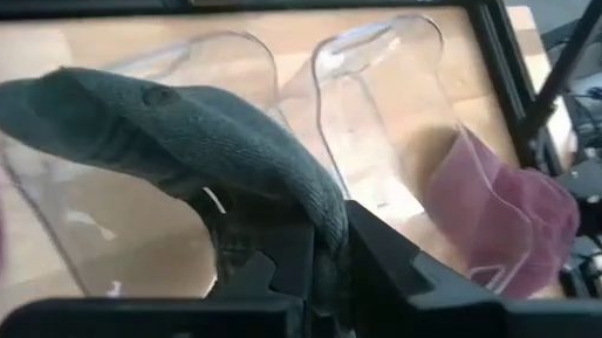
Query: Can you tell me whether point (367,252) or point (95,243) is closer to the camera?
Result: point (367,252)
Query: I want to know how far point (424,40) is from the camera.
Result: Point (424,40) sits about 59.3 centimetres away.
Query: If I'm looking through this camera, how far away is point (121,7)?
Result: Somewhere near 33.2 centimetres.
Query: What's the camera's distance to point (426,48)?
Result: Somewhere near 59.0 centimetres.
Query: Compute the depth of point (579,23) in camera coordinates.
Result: Maybe 50.4 centimetres.
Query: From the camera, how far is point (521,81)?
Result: Point (521,81) sits about 65.2 centimetres away.
